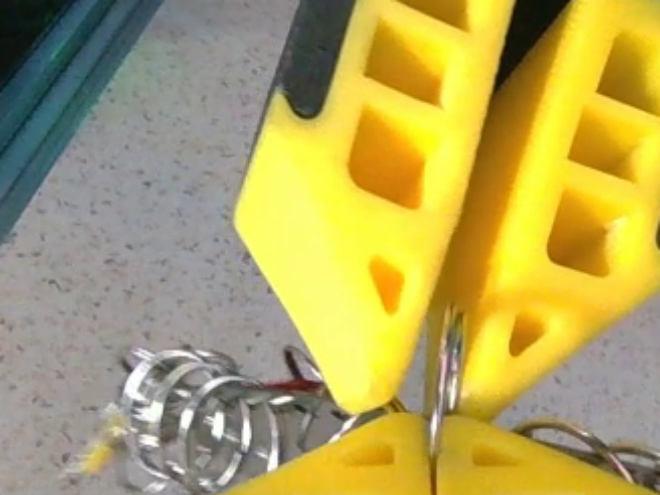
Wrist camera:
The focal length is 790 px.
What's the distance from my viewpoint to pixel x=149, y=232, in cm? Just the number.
33.8
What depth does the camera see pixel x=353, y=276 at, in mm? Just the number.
93
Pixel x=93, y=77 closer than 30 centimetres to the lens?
No
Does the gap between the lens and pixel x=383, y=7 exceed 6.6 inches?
No
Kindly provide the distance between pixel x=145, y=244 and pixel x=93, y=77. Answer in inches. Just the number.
3.6
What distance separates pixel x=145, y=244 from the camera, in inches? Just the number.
13.1
